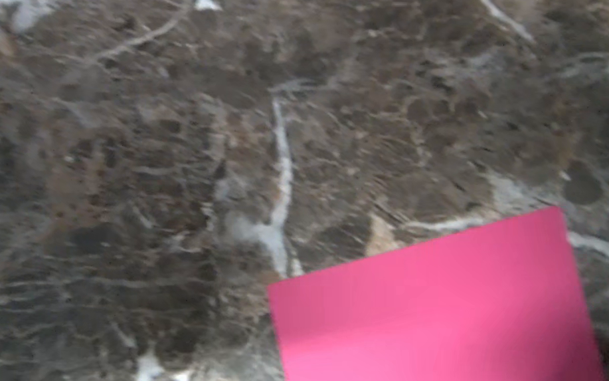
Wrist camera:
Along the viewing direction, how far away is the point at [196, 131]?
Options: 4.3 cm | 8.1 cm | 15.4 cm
15.4 cm
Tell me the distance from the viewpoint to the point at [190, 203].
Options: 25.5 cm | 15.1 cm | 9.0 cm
15.1 cm
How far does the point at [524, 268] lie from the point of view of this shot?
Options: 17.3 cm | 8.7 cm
17.3 cm
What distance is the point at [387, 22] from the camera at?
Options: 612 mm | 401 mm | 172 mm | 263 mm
172 mm
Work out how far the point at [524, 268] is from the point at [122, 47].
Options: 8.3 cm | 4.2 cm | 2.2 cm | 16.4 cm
16.4 cm
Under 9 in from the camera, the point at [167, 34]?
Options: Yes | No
Yes
